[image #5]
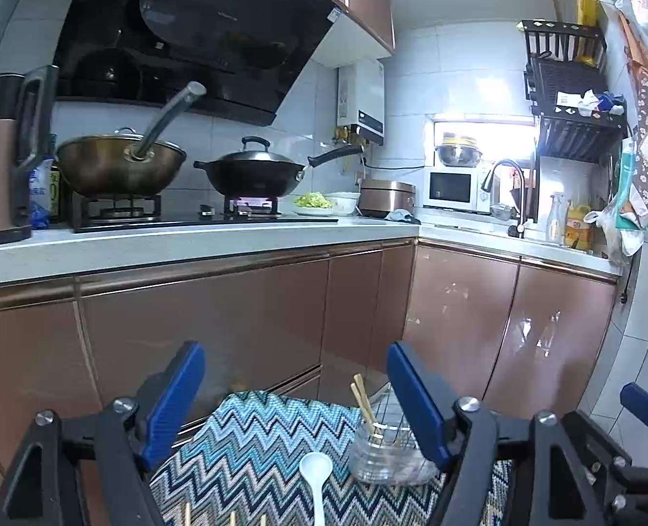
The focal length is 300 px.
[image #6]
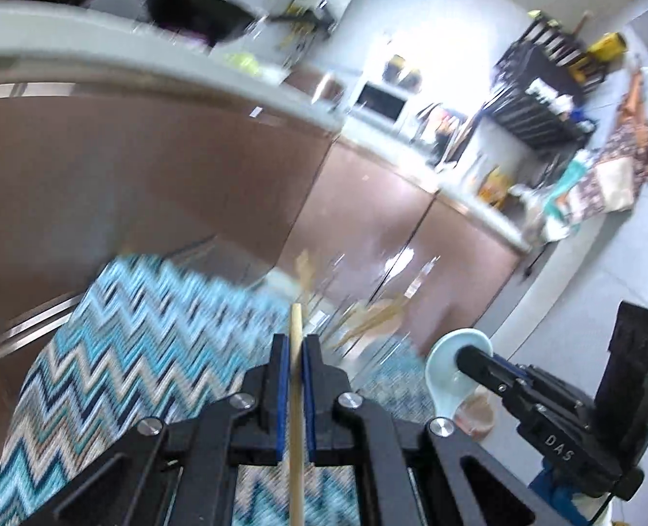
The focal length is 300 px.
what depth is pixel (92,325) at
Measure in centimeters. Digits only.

27.7

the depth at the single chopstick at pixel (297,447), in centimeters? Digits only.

10.0

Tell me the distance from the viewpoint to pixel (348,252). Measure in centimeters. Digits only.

124.8

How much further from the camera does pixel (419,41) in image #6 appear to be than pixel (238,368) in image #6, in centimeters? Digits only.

96.6

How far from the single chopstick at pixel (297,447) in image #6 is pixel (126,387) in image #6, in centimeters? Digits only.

25.6

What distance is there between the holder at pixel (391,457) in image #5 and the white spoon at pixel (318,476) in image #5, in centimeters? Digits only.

11.5

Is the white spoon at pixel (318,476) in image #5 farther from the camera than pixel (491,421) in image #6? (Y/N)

N

